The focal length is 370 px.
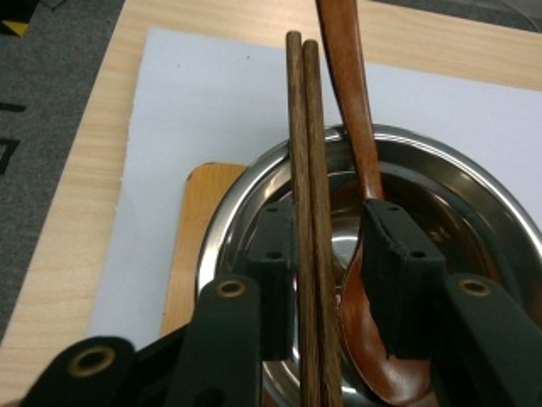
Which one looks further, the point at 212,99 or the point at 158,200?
the point at 212,99

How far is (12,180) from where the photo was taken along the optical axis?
0.874m

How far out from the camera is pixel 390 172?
159 mm

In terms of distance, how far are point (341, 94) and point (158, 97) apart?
11.2 cm

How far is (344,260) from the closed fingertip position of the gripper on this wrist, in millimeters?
60

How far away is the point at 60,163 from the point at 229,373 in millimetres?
992

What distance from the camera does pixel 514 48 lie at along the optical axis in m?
0.297

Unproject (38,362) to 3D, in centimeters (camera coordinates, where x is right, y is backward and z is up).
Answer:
(-10.1, -16.7, -6.9)

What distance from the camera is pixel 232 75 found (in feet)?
0.724

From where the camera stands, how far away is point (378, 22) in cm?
29.0

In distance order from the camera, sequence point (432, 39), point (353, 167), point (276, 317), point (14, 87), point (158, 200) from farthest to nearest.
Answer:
point (14, 87) → point (432, 39) → point (158, 200) → point (353, 167) → point (276, 317)

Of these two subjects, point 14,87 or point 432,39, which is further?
point 14,87

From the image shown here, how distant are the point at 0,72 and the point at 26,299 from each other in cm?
107.4

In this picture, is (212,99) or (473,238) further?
(212,99)

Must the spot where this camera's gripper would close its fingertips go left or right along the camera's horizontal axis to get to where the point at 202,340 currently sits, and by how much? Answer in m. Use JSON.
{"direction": "left", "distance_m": 0.029}

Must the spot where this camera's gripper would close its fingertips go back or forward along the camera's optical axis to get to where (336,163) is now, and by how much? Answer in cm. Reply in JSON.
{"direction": "forward", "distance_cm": 3.9}

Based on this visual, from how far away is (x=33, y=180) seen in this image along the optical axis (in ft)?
2.885

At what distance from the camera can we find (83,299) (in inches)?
7.06

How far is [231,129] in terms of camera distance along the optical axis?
20.5cm

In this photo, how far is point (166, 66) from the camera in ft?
0.716

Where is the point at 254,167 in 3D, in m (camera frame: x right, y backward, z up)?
(-0.006, -0.136, 0.013)

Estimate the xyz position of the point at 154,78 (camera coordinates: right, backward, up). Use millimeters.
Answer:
(-66, -214, 71)

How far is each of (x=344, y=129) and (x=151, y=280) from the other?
10.7cm

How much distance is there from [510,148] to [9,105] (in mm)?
1103

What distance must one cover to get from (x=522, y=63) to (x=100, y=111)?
1.063 feet

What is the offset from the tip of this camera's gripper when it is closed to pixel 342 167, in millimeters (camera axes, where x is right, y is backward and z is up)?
(12, -40, 23)

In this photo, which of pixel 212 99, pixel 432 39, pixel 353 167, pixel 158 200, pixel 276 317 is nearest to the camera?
pixel 276 317
